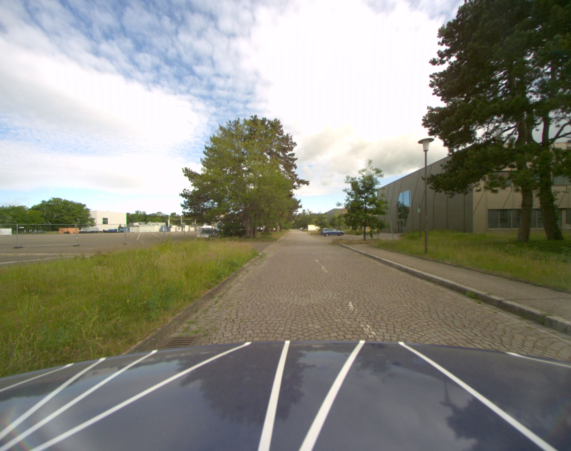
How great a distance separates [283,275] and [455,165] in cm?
1271

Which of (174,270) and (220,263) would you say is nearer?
(174,270)

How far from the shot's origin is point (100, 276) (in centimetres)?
524

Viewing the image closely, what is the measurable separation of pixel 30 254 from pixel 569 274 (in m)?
26.4

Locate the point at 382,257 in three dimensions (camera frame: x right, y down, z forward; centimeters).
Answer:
(508, 168, 1143)

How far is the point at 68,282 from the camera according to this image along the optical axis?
17.8ft

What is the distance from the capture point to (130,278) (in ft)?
17.3

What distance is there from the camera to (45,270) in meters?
6.77

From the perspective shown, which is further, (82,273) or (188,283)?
(82,273)

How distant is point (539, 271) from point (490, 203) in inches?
908

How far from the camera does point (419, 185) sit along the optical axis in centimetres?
3354

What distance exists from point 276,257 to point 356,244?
9280 millimetres

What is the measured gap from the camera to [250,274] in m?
8.70

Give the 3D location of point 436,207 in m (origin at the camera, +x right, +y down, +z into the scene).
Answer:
(20.38, -2.43, 29.74)

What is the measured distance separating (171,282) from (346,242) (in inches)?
655

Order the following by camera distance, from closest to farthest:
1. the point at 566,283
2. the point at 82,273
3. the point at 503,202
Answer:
the point at 566,283 → the point at 82,273 → the point at 503,202

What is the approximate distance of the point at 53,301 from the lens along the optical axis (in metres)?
4.37

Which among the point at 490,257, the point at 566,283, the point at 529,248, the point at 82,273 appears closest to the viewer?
the point at 566,283

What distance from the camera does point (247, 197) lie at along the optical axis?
23135 millimetres

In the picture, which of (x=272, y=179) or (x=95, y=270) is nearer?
(x=95, y=270)

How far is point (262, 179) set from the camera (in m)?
24.0

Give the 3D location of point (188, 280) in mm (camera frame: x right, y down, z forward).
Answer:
(-2607, 1497, 5967)

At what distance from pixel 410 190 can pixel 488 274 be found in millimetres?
33578
